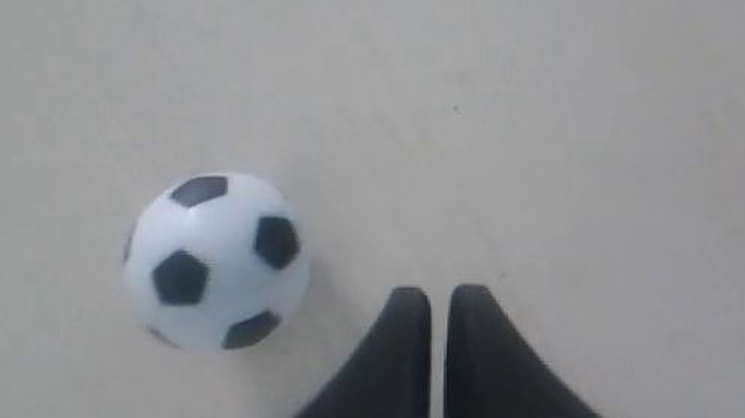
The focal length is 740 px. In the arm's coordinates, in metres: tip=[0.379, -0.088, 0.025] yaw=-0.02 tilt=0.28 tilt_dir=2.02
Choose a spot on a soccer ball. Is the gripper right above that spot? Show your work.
Soccer ball: pixel (215, 250)
Going straight down, the gripper lands at: (472, 306)
Offset right in the picture: about -0.042 m
Offset up in the picture: about 0.018 m
Picture right, in the arm's axes = (cos(yaw), sin(yaw)) = (cos(-0.02), sin(-0.02)) = (1.000, -0.020)
Picture up, in the arm's axes = (-sin(yaw), cos(yaw)) = (0.020, 1.000)
Move = offset right * picture right + offset up * picture up = -0.042 * (1.000, -0.020) + 0.018 * (0.020, 1.000) = (-0.042, 0.019) m
Goal = tip + move = (0.379, -0.088) + (-0.042, 0.019) = (0.337, -0.069) m
Length of the move = sqrt((-0.042)^2 + 0.019^2) = 0.046 m
Lined up (within 0.02 m)? 0.046 >= 0.02, so no
